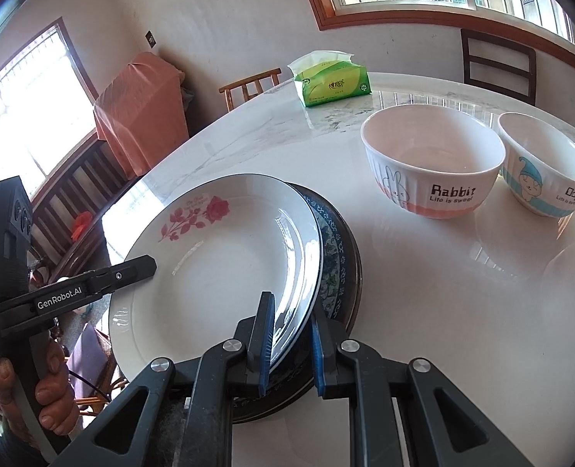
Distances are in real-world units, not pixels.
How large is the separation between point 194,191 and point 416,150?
20.5 cm

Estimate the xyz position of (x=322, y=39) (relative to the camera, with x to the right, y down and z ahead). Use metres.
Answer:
(0.180, -1.008, 0.920)

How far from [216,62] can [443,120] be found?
191.3 centimetres

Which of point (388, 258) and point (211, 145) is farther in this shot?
point (211, 145)

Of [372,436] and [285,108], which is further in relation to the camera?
[285,108]

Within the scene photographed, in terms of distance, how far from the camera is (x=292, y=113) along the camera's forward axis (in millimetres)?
405

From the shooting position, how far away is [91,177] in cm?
185.8

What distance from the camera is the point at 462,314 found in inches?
4.41

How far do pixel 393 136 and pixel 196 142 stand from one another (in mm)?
438

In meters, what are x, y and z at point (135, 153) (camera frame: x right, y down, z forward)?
(-1.356, -0.722, 1.721)

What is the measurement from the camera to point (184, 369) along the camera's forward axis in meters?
0.067

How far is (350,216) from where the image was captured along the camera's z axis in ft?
0.639

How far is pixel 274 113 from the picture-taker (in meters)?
0.434

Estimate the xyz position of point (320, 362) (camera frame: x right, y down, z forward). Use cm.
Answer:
(1.1, 4.3, 7.1)

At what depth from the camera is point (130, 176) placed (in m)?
2.025

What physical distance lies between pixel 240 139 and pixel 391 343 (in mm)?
384

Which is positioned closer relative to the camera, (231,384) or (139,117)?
(231,384)

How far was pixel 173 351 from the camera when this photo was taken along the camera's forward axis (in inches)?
5.48

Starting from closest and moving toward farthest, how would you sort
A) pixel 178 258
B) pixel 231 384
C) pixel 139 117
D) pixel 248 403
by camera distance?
pixel 231 384, pixel 248 403, pixel 178 258, pixel 139 117

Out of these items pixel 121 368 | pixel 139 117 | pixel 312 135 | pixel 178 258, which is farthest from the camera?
pixel 139 117

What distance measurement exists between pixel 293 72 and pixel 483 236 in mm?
431

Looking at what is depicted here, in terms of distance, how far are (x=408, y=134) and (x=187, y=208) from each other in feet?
0.689

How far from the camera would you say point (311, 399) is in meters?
0.111
